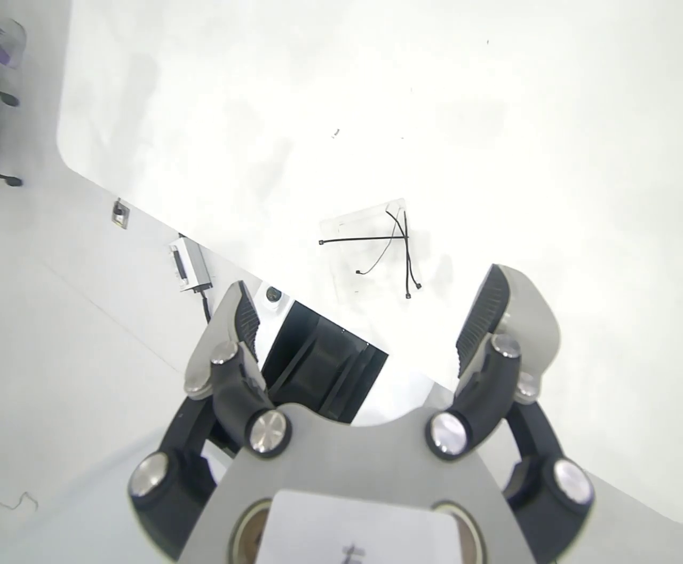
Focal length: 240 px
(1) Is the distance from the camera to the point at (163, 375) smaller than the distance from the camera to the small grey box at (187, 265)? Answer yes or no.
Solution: No.
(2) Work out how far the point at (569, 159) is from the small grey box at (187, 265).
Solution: 139.5 cm.
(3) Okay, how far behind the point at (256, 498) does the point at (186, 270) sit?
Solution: 110.2 cm.
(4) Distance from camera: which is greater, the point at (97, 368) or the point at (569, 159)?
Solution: The point at (97, 368).
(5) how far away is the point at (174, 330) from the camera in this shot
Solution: 131.2 cm.
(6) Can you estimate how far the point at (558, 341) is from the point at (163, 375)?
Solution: 187.8 cm.
